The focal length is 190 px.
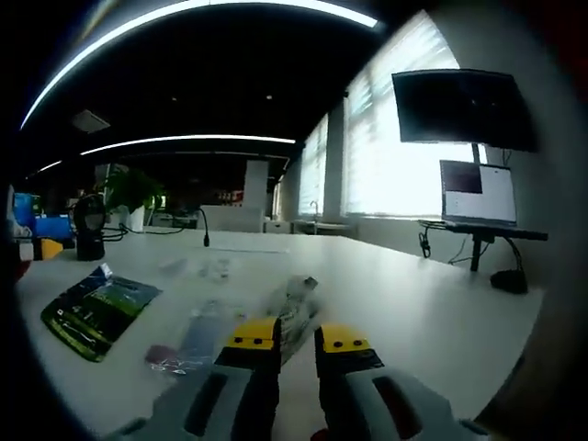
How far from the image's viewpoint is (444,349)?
0.12 meters

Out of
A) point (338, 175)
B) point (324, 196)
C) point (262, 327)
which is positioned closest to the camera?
point (262, 327)

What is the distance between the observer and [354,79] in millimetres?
2005

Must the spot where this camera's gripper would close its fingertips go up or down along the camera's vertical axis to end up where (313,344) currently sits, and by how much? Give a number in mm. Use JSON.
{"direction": "down", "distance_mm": 48}

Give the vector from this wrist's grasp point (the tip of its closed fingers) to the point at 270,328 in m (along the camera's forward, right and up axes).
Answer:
(-0.033, -0.030, 0.000)

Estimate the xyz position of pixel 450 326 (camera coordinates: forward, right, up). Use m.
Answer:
(0.153, 0.165, -0.114)

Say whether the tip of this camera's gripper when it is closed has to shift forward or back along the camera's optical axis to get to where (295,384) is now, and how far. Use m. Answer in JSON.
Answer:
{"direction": "back", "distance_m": 0.030}

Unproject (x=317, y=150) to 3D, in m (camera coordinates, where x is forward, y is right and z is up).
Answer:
(3.418, 0.223, 1.417)

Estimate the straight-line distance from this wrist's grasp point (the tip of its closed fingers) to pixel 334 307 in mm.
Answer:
113

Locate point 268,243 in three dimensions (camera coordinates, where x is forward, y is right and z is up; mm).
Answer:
(693, -132, -62)

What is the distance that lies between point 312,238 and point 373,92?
1.81 m

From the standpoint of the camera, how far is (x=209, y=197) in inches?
172.06

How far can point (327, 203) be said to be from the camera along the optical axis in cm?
277.8

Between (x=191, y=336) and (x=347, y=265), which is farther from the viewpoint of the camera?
(x=347, y=265)

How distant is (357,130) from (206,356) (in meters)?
2.37

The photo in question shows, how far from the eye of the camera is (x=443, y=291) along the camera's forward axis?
0.857 ft

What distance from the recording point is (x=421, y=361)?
110 mm

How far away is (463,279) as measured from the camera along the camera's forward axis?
311mm

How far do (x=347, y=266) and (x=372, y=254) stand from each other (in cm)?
23.0

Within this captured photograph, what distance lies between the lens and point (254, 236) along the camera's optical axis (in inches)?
33.85

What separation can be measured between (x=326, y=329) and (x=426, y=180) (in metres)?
1.35

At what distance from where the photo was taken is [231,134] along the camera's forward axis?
356.1 cm

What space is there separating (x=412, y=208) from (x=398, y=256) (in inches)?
32.81

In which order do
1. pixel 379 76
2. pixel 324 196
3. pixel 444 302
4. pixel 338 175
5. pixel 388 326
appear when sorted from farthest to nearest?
1. pixel 324 196
2. pixel 338 175
3. pixel 379 76
4. pixel 444 302
5. pixel 388 326

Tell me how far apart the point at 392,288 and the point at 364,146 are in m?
1.93

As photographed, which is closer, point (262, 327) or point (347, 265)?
point (262, 327)

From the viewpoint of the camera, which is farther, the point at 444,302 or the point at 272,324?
the point at 444,302
